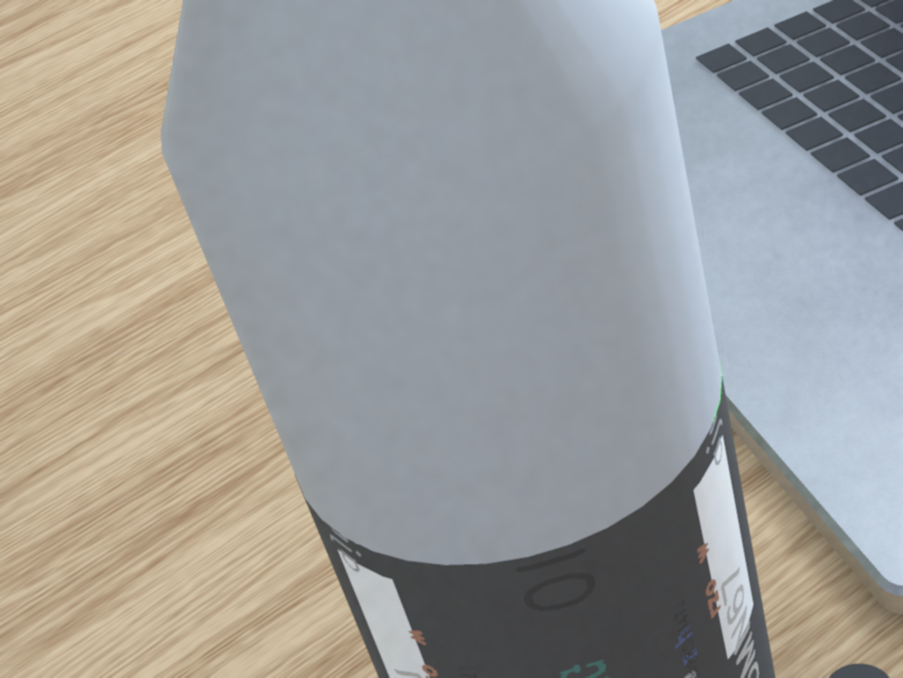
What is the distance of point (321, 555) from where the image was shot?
0.525 m

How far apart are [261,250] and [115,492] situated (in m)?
0.340

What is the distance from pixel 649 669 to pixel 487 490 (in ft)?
0.204

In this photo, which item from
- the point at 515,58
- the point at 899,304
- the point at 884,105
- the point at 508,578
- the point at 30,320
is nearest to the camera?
the point at 515,58

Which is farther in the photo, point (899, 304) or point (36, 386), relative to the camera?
point (36, 386)

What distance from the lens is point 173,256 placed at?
2.255ft

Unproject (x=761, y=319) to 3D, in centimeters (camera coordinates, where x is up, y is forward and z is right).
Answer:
(0.7, 54.6, 10.5)

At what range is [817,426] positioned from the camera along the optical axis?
0.500 metres

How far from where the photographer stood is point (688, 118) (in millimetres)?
652

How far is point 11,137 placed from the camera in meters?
0.810

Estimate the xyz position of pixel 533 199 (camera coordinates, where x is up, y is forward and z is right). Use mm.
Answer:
(21, 246, 12)

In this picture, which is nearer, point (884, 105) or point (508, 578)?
point (508, 578)

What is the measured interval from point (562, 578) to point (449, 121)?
95 mm

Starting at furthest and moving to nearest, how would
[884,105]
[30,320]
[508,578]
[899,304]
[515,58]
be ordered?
[30,320] → [884,105] → [899,304] → [508,578] → [515,58]

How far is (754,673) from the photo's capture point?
0.345 meters

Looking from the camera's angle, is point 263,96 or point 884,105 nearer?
point 263,96

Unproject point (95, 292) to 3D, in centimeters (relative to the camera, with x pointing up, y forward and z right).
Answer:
(2.0, 68.0, -15.1)

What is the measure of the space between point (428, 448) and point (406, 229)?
0.046 m

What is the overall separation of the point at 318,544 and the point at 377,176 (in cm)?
30.5

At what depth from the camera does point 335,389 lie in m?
0.270

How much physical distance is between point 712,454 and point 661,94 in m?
0.076

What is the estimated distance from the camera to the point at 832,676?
15.91 inches

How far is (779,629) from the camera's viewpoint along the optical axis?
45.8 cm
